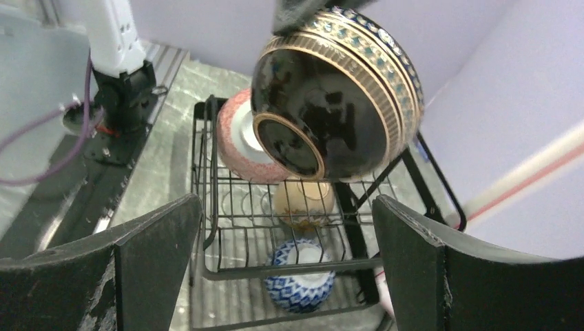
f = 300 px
The beige bowl at (307, 203) closer than 580 mm to the fingertips? Return a boolean.
Answer: True
I need to know whether the blue-and-white bowl at (299, 292) is less than 200 mm from the hand's fingertips. Return a boolean.
Answer: False
With 70 mm more along my pointing direction, would I still be short of the pink flower-patterned bowl at (244, 156)? Return a boolean.
Answer: True
I'm aiming for the pink flower-patterned bowl at (244, 156): left or right from here? Tell me briefly.
Answer: Confirmed: left.
